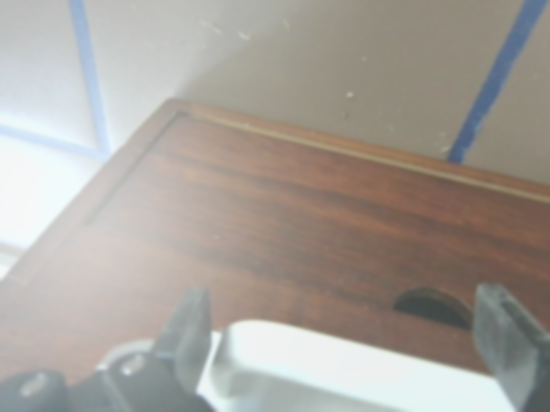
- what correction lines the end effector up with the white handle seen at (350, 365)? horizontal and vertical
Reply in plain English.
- Getting the TCP in line with the white handle seen at (350, 365) takes 0.2 cm right and 1.7 cm down.
